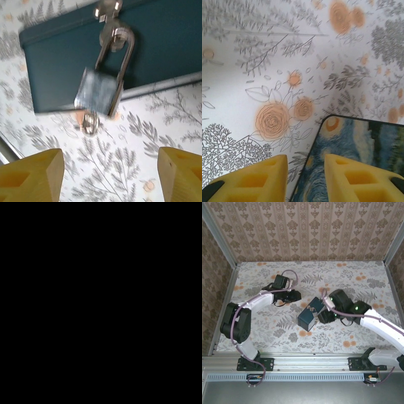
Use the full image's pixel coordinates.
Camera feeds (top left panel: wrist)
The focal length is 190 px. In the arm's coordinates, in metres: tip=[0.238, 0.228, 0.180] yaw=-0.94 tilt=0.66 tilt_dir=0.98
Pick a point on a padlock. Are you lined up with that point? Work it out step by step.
Padlock: pixel (97, 92)
Going straight down, the gripper lands at: (142, 131)
Gap right in the image ≈ -0.015 m
Gap up in the image ≈ 0.036 m
Image right, in the arm's axes = (cos(yaw), sin(yaw)) = (cos(-0.94), sin(-0.94)) = (0.590, -0.808)
Image up, in the arm's axes = (-sin(yaw), cos(yaw)) = (0.808, 0.590)
Move = gap right * image right + gap up * image up = -0.015 * (0.590, -0.808) + 0.036 * (0.808, 0.590) = (0.020, 0.033) m
New position = tip + move = (0.238, 0.228) + (0.020, 0.033) = (0.258, 0.261) m
Distance to move = sqrt(0.020^2 + 0.033^2) = 0.039 m
Lined up (within 0.02 m)? 0.039 >= 0.02, so no
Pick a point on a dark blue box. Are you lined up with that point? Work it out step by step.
Dark blue box: pixel (182, 28)
Going straight down, the gripper lands at: (142, 131)
Gap right in the image ≈ 0.043 m
Gap up in the image ≈ 0.078 m
Image right, in the arm's axes = (cos(yaw), sin(yaw)) = (cos(-0.94), sin(-0.94)) = (0.590, -0.808)
Image up, in the arm's axes = (-sin(yaw), cos(yaw)) = (0.808, 0.590)
Move = gap right * image right + gap up * image up = 0.043 * (0.590, -0.808) + 0.078 * (0.808, 0.590) = (0.088, 0.011) m
New position = tip + move = (0.238, 0.228) + (0.088, 0.011) = (0.326, 0.239) m
Distance to move = sqrt(0.088^2 + 0.011^2) = 0.089 m
Lined up (within 0.02 m)? 0.089 >= 0.02, so no
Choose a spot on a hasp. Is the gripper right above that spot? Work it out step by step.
Hasp: pixel (108, 8)
Going straight down, the gripper lands at: (142, 131)
Gap right in the image ≈ -0.009 m
Gap up in the image ≈ 0.099 m
Image right, in the arm's axes = (cos(yaw), sin(yaw)) = (cos(-0.94), sin(-0.94)) = (0.590, -0.808)
Image up, in the arm's axes = (-sin(yaw), cos(yaw)) = (0.808, 0.590)
Move = gap right * image right + gap up * image up = -0.009 * (0.590, -0.808) + 0.099 * (0.808, 0.590) = (0.075, 0.066) m
New position = tip + move = (0.238, 0.228) + (0.075, 0.066) = (0.313, 0.294) m
Distance to move = sqrt(0.075^2 + 0.066^2) = 0.100 m
Lined up (within 0.02 m)? 0.100 >= 0.02, so no
